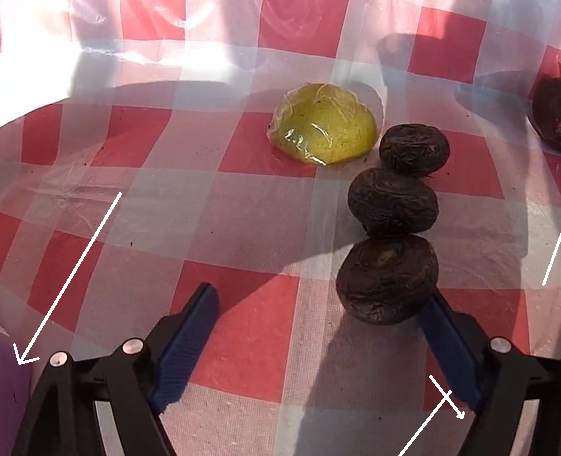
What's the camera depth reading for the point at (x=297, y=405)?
3.9 inches
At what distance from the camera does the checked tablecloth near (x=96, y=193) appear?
6.7 inches
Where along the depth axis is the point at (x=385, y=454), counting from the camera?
3.3 inches
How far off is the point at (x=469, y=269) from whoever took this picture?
4.6 inches
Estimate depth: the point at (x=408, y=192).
4.4 inches
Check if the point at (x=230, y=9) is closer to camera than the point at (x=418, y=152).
No
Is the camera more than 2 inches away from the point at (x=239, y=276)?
Yes
